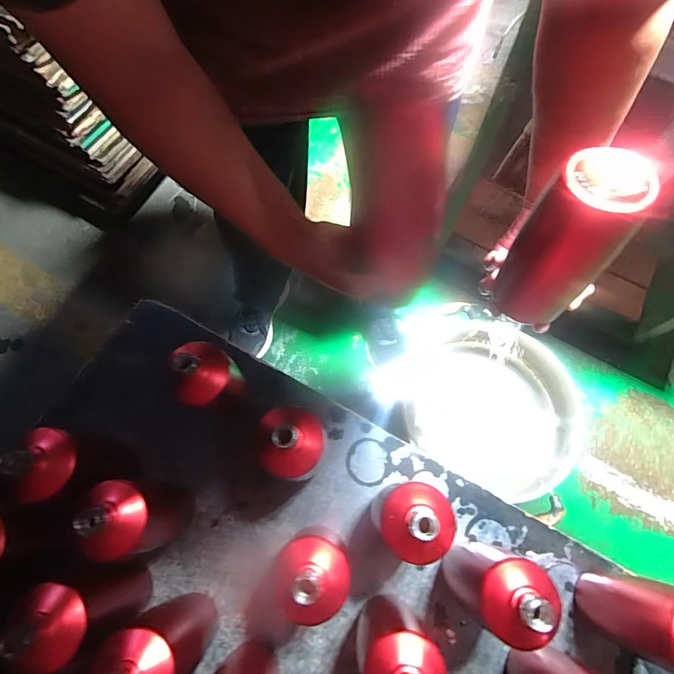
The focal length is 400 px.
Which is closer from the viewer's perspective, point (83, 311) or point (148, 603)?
point (148, 603)

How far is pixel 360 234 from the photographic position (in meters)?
0.394

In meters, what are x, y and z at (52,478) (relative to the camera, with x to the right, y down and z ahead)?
(-0.304, 0.151, 0.428)

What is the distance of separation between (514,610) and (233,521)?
1.210ft

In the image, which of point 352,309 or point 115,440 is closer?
point 115,440

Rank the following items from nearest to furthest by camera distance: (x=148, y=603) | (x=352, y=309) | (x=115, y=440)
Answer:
(x=148, y=603)
(x=115, y=440)
(x=352, y=309)

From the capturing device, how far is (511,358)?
88.6cm

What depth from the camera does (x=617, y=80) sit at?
0.329m

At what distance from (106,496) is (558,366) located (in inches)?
31.82

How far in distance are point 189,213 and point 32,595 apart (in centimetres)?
102.3

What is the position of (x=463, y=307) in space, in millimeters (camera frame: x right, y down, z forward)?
(264, -61, 836)

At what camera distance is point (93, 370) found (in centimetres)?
66.4

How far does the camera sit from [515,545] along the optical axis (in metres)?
0.567

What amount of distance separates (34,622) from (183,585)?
197mm

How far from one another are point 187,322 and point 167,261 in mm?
553

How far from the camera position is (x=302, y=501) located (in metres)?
0.585

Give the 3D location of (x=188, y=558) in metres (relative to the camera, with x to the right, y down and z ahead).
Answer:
(-0.206, 0.308, 0.558)

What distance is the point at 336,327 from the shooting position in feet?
3.300

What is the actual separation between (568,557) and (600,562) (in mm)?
42

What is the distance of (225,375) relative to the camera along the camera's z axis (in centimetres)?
48.3

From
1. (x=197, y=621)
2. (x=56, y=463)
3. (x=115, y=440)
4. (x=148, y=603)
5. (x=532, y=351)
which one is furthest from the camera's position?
(x=532, y=351)

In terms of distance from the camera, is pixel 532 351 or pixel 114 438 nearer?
pixel 114 438

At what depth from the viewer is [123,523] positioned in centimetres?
42.3
